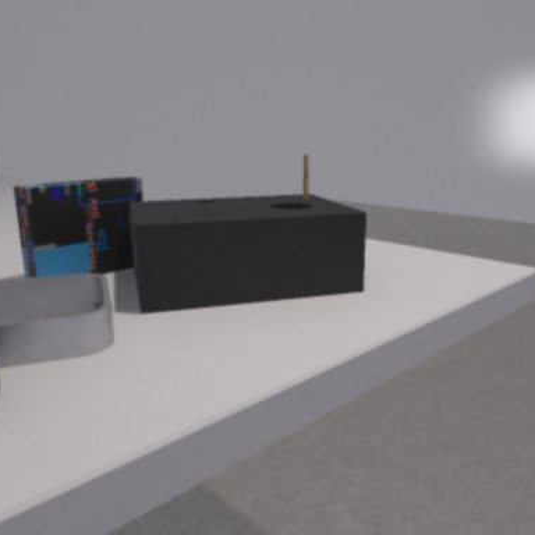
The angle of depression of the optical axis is 15°.
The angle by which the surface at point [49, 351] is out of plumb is 0°.
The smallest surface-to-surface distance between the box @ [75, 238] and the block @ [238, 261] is 11mm.
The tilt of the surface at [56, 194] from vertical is 0°.
